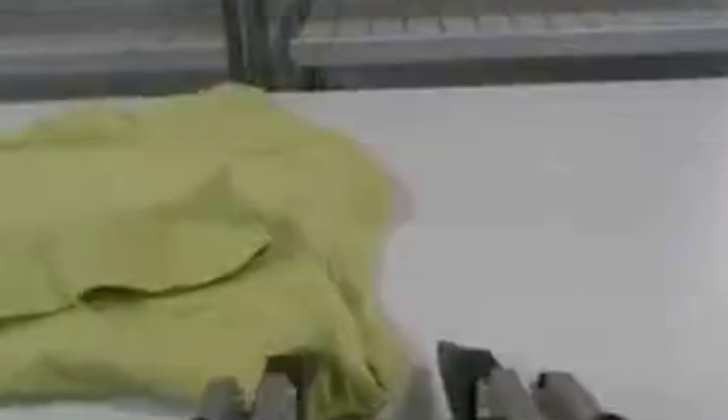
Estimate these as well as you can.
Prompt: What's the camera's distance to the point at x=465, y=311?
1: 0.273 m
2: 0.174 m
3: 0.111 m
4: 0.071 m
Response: 1

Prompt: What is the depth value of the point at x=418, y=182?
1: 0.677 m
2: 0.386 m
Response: 2

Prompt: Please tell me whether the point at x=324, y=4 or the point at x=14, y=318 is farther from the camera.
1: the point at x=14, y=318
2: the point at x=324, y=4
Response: 2

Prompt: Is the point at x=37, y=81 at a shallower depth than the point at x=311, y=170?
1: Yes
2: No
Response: 2

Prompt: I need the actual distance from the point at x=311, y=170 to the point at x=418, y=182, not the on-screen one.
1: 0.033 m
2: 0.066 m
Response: 2

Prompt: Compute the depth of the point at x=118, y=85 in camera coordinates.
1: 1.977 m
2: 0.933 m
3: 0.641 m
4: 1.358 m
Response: 4

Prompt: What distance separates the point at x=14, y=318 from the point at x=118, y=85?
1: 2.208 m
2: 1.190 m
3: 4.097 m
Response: 2

